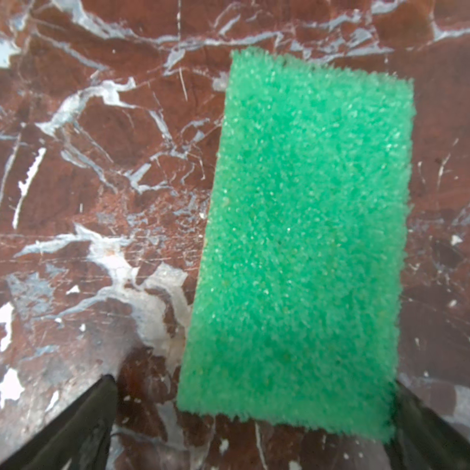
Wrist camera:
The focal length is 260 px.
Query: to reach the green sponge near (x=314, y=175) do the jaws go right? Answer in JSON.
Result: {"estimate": true}
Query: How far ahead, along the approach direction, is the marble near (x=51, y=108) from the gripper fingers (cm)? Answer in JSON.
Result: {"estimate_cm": 5.7}
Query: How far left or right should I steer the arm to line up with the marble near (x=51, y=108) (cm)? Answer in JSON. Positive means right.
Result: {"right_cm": -8.2}
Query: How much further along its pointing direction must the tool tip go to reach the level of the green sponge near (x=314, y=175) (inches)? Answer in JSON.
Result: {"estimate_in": 1.4}
